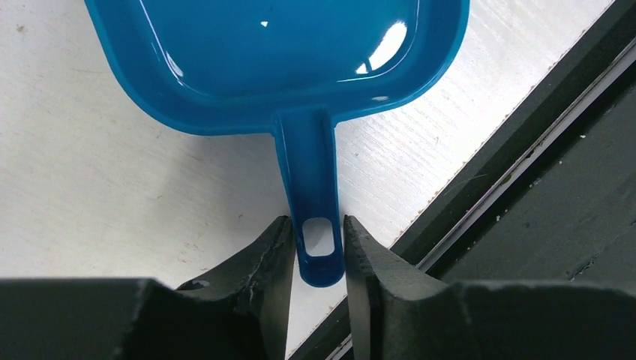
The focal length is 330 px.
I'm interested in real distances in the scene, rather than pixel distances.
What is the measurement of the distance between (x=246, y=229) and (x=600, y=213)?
179mm

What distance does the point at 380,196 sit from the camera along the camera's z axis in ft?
0.492

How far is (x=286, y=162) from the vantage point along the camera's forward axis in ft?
0.386

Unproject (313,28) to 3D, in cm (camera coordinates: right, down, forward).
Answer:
(-0.5, -5.8, 12.0)

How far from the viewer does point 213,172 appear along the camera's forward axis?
138 millimetres

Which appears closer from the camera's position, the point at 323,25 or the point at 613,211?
the point at 323,25

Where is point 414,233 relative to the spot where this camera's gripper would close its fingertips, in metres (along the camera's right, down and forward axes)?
(0.045, 0.006, 0.014)

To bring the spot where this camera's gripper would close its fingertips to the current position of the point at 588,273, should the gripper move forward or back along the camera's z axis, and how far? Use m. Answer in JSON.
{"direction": "forward", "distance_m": 0.032}

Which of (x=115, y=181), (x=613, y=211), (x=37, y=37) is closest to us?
(x=37, y=37)

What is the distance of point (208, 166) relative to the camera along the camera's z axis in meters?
0.137

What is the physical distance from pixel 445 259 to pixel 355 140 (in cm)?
8.7

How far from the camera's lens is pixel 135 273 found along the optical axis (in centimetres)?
15.5

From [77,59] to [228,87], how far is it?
0.181 feet

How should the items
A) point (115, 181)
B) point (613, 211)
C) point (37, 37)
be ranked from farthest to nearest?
1. point (613, 211)
2. point (115, 181)
3. point (37, 37)

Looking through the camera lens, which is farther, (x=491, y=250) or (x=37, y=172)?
(x=491, y=250)

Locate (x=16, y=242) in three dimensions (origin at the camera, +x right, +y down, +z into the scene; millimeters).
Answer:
(-141, 26, 143)

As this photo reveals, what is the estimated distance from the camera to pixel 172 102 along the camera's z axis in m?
0.116

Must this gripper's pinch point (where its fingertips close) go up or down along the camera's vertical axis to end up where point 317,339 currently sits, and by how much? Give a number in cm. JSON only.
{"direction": "down", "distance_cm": 7.0}

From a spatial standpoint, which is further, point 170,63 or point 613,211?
point 613,211

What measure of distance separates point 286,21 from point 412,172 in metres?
0.082

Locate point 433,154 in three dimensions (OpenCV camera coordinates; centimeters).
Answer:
(4.6, -1.3, 14.4)

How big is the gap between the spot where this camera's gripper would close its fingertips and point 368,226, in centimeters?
2.2

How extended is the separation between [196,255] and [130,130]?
63 millimetres

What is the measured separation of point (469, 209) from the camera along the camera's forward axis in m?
0.165

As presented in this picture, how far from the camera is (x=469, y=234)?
0.561 feet

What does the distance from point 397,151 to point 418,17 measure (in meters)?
0.053

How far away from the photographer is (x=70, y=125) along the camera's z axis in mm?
126
